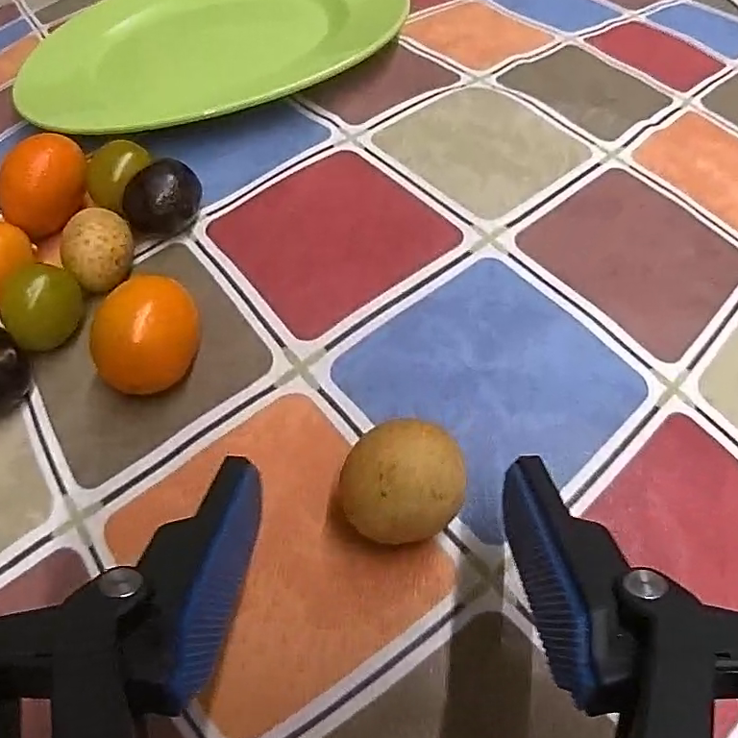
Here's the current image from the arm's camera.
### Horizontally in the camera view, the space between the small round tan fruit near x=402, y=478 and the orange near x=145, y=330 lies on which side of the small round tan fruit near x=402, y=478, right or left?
left

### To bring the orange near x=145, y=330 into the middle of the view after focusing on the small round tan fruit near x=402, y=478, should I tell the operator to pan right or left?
left

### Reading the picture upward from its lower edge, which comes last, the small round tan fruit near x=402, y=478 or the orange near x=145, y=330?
the orange

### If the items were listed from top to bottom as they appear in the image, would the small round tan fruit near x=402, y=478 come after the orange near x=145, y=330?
yes

